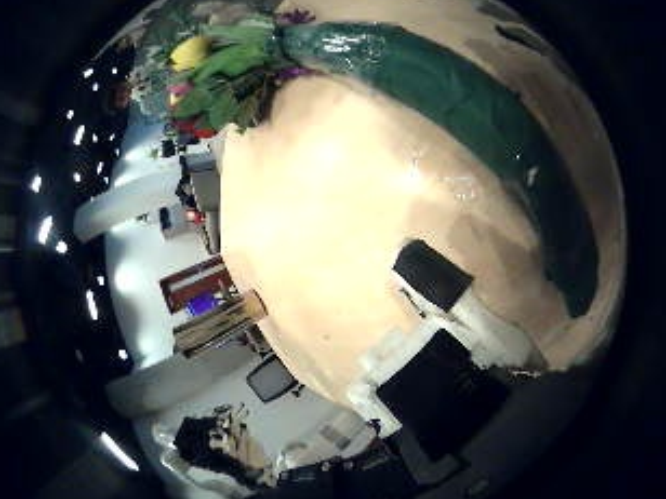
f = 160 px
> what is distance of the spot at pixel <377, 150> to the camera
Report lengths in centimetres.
10.9 cm
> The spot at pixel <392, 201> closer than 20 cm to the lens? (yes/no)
yes
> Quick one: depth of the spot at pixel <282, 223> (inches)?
9.1 in
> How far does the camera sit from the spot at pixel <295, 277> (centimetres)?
26.1 cm
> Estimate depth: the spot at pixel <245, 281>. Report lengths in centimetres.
53.3 cm
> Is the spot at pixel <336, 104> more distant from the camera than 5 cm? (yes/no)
yes
